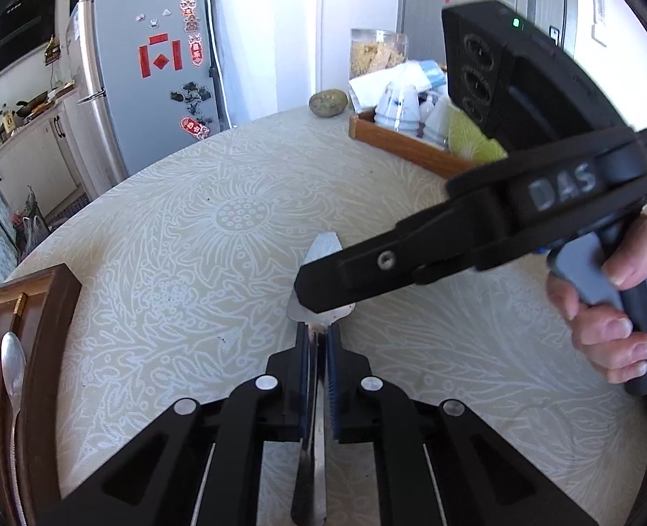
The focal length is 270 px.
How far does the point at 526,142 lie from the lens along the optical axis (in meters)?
0.089

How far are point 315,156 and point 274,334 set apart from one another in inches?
8.27

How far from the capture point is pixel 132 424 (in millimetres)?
96

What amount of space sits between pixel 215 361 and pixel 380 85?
1.241ft

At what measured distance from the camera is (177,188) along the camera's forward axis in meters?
0.239

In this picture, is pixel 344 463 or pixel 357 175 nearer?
pixel 344 463

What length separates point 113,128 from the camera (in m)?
0.486

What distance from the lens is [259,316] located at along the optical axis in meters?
0.148

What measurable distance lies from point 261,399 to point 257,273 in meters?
0.107

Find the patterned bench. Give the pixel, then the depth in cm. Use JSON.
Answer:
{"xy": [189, 235], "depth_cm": 19.2}

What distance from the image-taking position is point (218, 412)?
68 millimetres

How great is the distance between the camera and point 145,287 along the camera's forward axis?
6.17 inches

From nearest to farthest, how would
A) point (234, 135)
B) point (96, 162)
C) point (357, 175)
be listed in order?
point (357, 175) → point (234, 135) → point (96, 162)

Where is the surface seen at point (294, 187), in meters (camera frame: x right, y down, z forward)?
(-0.026, -0.067, 0.234)

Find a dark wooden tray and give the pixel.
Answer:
(53,305)

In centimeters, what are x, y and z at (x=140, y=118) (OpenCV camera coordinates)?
(-50.8, -40.5, 54.0)

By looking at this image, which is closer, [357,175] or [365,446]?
[365,446]

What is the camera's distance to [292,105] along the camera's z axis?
0.735 meters

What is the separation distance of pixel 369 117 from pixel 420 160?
114 mm
